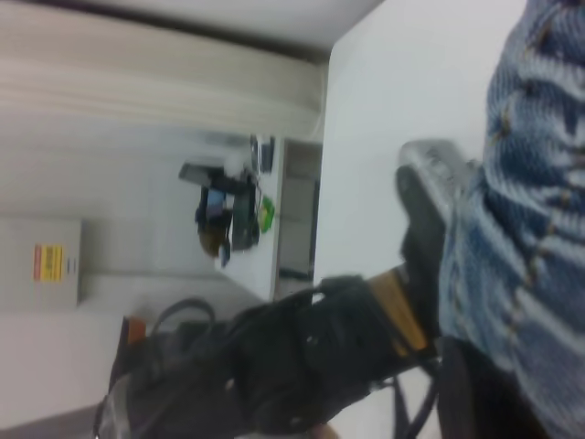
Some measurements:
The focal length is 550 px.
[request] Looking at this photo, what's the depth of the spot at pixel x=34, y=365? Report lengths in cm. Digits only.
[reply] 323.4
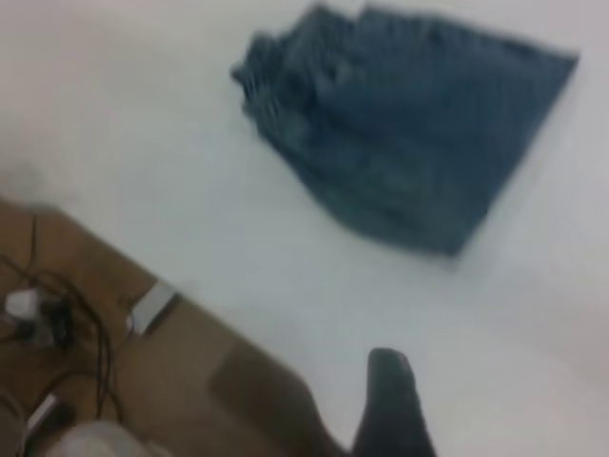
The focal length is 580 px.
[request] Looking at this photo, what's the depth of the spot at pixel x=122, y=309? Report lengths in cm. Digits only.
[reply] 137.2
